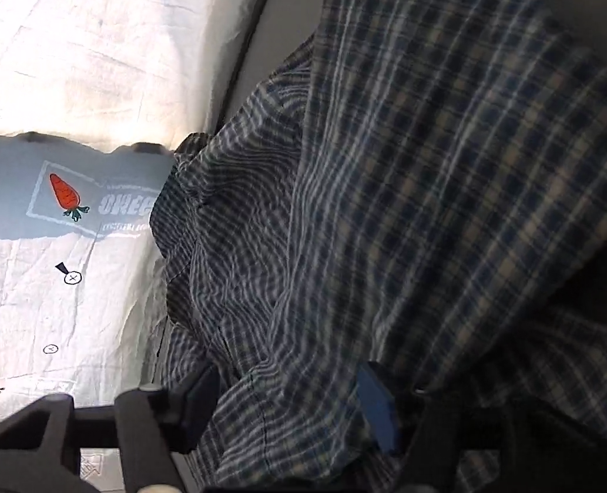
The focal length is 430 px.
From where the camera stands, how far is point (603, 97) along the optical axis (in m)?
0.086

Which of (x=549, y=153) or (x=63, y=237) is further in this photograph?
(x=63, y=237)

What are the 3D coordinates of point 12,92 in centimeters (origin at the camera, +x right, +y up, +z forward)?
(-30.3, 16.4, 36.2)

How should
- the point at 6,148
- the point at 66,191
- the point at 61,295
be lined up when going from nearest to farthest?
the point at 6,148 → the point at 66,191 → the point at 61,295

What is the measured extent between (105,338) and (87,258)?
18.6 cm

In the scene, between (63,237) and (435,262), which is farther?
(63,237)

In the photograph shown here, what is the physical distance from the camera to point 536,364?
0.112 m

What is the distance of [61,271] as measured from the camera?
542 mm

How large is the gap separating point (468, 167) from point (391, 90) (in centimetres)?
3.9

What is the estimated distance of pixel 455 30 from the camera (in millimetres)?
118

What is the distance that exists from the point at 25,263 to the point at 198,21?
0.387m

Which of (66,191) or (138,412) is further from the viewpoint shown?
(66,191)

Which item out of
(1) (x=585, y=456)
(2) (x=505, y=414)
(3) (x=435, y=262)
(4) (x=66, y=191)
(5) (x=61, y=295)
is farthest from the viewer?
(5) (x=61, y=295)

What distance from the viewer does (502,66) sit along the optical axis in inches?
4.21

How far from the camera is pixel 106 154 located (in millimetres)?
456

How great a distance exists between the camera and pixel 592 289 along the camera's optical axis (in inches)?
4.26

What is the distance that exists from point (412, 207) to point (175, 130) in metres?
0.400

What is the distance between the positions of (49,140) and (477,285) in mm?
465

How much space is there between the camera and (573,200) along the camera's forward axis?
9.1cm

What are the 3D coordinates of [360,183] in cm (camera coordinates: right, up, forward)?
(1.9, 2.1, 14.6)

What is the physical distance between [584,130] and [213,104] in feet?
1.389

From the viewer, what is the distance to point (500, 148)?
0.106 meters

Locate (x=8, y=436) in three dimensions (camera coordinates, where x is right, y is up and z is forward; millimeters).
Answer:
(-59, -38, 66)
